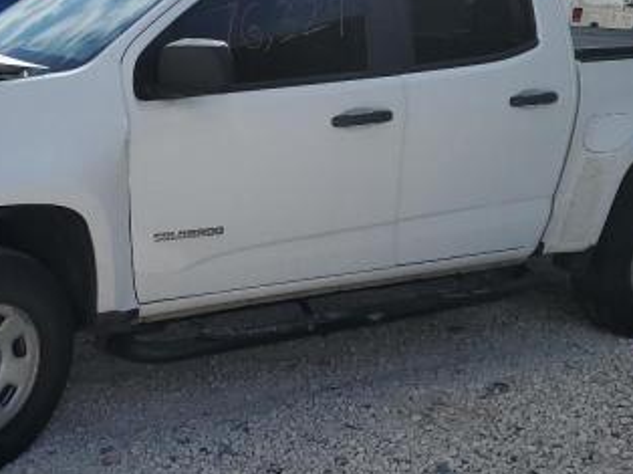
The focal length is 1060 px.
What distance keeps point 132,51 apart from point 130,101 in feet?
0.63

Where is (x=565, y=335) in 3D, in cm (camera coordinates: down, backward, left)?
(50, -551, -124)

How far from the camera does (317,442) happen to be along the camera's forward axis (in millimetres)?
4150

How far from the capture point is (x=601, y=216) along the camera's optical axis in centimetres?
513

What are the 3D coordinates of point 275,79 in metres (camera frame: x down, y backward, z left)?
(-0.61, -4.10, 0.16)

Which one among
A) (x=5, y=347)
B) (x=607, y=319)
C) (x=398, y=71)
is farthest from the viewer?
(x=607, y=319)

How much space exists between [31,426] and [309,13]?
1.93 m

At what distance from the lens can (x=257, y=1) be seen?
412 cm

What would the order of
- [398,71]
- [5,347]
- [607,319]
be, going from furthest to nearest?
[607,319] → [398,71] → [5,347]

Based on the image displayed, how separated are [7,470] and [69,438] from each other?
1.14 feet

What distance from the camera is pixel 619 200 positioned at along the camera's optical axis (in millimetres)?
5260

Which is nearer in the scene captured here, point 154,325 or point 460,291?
point 154,325

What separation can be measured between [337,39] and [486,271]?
144 cm

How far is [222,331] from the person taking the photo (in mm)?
4160

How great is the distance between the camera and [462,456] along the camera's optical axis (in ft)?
13.5

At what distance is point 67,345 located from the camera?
3.74 meters

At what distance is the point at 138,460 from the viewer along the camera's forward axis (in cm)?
394

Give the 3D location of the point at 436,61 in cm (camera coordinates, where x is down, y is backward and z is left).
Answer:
(-74, -457, -50)

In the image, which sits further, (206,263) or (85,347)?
(85,347)

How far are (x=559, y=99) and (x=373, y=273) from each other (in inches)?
47.2

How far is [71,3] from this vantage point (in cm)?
443

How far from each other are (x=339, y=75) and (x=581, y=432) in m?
1.72

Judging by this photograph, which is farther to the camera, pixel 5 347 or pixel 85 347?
pixel 85 347
